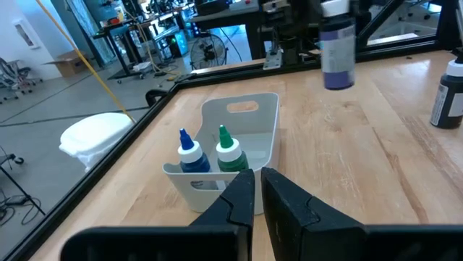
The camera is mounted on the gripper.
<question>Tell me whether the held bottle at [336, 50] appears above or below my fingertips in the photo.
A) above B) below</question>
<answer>A) above</answer>
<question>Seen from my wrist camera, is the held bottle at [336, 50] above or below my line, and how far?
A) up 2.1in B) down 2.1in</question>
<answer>A) up 2.1in</answer>
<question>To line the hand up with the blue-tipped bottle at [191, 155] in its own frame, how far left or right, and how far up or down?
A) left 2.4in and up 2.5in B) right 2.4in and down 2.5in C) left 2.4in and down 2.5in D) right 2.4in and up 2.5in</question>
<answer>C) left 2.4in and down 2.5in</answer>
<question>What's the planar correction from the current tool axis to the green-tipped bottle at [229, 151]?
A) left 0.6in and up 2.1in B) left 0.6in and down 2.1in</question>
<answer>B) left 0.6in and down 2.1in</answer>
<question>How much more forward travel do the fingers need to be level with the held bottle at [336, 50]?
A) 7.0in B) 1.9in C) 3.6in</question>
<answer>A) 7.0in</answer>
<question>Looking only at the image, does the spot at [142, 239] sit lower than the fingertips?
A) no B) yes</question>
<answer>B) yes</answer>
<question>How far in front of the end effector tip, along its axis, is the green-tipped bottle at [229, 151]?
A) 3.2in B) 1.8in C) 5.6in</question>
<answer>C) 5.6in</answer>
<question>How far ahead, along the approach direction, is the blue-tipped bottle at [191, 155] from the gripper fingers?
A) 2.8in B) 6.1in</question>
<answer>B) 6.1in</answer>
